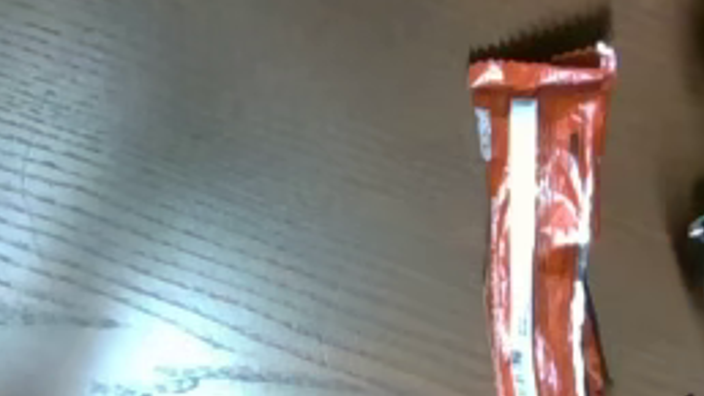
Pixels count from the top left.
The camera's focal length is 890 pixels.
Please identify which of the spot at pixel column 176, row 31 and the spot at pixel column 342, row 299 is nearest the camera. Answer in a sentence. Comparing how far the spot at pixel column 176, row 31 and the spot at pixel column 342, row 299 are from the camera, the nearer is the spot at pixel column 176, row 31.
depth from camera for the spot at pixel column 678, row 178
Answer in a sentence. The spot at pixel column 678, row 178 appears at a camera distance of 354 millimeters.
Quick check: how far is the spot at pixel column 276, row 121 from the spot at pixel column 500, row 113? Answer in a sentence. The vector from the spot at pixel column 276, row 121 to the spot at pixel column 500, row 113 has a length of 81 millimeters.
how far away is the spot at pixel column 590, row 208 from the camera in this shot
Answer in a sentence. Looking through the camera, the spot at pixel column 590, row 208 is about 353 millimeters away.
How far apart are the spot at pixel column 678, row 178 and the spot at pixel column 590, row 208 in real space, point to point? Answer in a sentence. distance from the spot at pixel column 678, row 178 to the spot at pixel column 590, row 208 is roughly 37 millimeters
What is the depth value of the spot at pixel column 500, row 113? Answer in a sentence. The distance between the lens and the spot at pixel column 500, row 113 is 321 millimeters.
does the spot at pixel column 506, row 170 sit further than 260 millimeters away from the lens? yes
